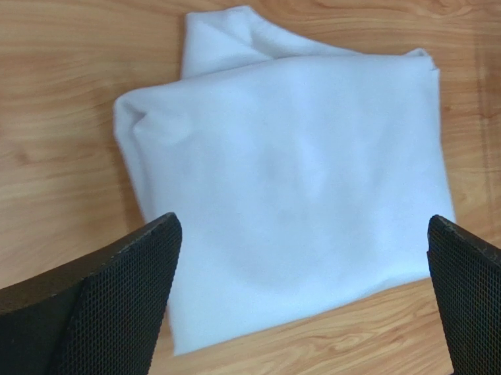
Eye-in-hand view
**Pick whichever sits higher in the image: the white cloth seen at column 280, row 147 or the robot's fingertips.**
the white cloth seen at column 280, row 147

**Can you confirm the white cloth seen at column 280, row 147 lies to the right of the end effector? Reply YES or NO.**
NO

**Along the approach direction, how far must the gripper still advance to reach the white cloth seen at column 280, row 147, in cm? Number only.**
12.3

